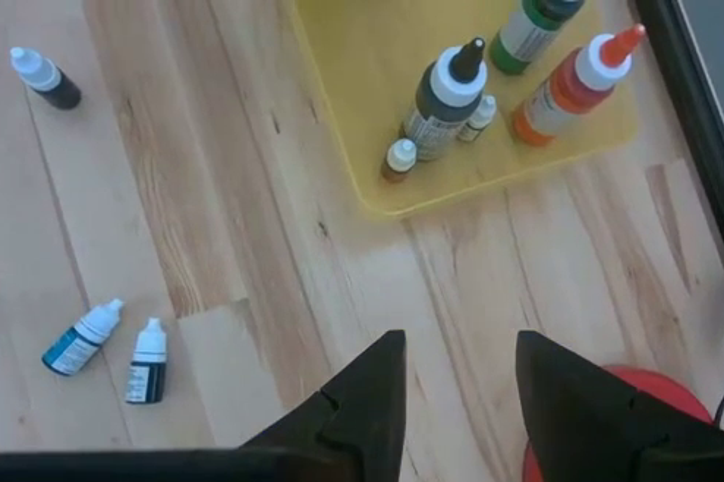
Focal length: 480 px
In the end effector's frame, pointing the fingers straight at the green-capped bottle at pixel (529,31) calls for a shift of 62 millimeters to the right and 91 millimeters up.
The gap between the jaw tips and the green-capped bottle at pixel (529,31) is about 271 millimeters.
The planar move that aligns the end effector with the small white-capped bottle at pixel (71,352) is 203 millimeters to the left and 81 millimeters down.
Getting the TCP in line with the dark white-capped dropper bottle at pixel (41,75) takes 218 millimeters to the left and 63 millimeters up.
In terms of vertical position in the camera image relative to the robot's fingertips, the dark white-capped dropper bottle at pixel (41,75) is further up.
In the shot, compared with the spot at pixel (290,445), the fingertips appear higher.
